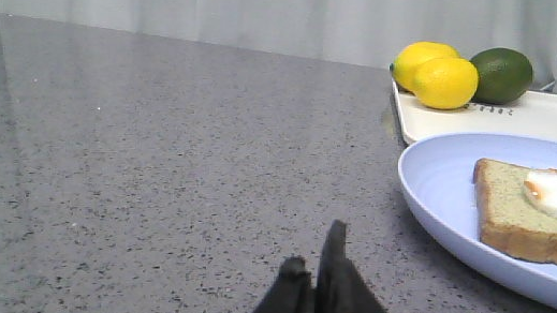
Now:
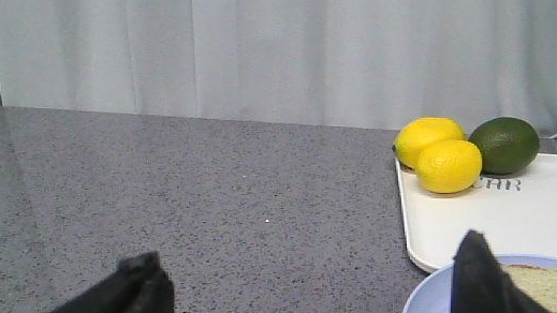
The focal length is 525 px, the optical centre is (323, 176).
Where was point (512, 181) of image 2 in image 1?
[504, 109]
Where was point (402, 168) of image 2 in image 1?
[399, 89]
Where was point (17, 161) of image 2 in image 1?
[10, 48]
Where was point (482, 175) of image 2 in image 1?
[476, 100]
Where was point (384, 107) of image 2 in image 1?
[382, 45]
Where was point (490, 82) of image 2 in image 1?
[487, 26]
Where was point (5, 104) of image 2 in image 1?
[0, 11]
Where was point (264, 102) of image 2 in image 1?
[263, 30]
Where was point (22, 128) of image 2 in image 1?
[15, 29]
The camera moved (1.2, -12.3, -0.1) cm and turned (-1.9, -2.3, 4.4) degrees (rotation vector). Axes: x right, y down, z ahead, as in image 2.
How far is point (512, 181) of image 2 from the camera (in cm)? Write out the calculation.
In image 1: (504, 109)
Lens distortion: small
Without the rotation = (504, 109) rotated by (1.9, 2.3, -4.4) degrees = (522, 75)
Disparity in y = 75 − 181 = -106 px
Pixels from centre = 75 − 176 = -101 px
Depth = (focal length × move down − pixels from centre × move ahead) ÷ disparity = (525 × (-12.3) − (-101) × (-0.1)) ÷ (-106) = (-6457.5 − 10.1) ÷ (-106) = -6467.6 ÷ (-106) = 61.0 cm
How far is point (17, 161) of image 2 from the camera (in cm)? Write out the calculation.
In image 1: (10, 48)
Lens distortion: small
Without the rotation = (10, 48) rotated by (1.9, 2.3, -4.4) degrees = (26, 56)
Disparity in y = 56 − 161 = -105 px
Pixels from centre = 56 − 176 = -120 px
Depth = (focal length × move down − pixels from centre × move ahead) ÷ disparity = (525 × (-12.3) − (-120) × (-0.1)) ÷ (-105) = (-6457.5 − 12) ÷ (-105) = -6469.5 ÷ (-105) = 61.6 cm
